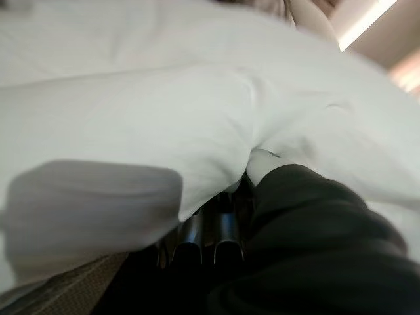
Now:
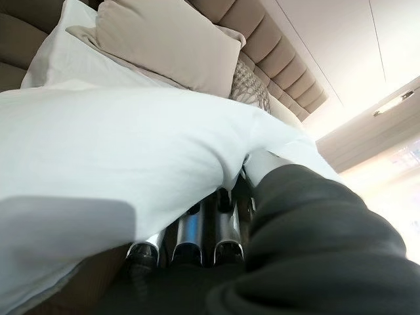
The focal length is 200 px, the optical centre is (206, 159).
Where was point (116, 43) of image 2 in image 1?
out of view
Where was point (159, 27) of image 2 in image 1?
out of view
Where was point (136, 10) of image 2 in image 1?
out of view
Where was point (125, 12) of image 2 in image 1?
out of view
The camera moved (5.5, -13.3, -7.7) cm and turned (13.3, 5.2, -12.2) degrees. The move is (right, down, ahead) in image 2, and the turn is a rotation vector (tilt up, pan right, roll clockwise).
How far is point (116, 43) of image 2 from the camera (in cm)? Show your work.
Match in image 1: out of view, so can't triangulate
Depth ≈ 58.1 cm
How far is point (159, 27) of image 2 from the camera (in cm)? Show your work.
Match in image 1: out of view, so can't triangulate
Depth ≈ 63.3 cm
